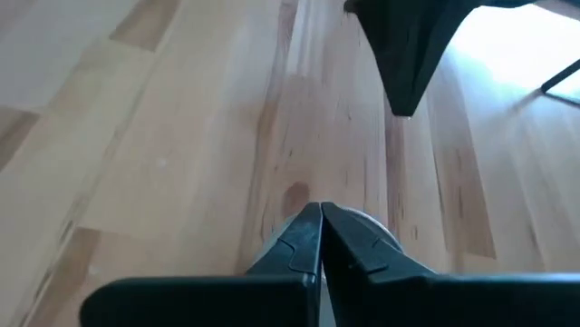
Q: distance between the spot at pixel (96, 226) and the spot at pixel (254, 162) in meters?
0.092 metres
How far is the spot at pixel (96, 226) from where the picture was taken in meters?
0.149 metres
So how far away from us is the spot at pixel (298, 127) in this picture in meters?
0.213 metres
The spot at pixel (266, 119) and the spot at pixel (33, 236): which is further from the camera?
The spot at pixel (266, 119)
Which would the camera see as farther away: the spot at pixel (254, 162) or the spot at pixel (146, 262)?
The spot at pixel (254, 162)
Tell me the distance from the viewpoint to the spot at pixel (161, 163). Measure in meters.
0.173 metres
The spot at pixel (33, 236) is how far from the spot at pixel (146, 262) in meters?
0.053 metres
